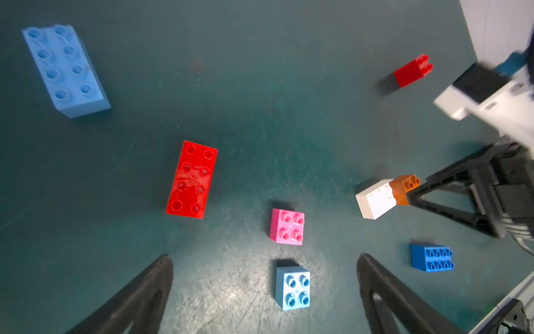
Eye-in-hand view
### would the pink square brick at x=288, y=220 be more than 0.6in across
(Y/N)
Y.

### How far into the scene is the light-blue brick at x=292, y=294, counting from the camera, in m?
0.187

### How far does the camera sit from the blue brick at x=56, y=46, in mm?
149

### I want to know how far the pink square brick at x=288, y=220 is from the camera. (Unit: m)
0.193

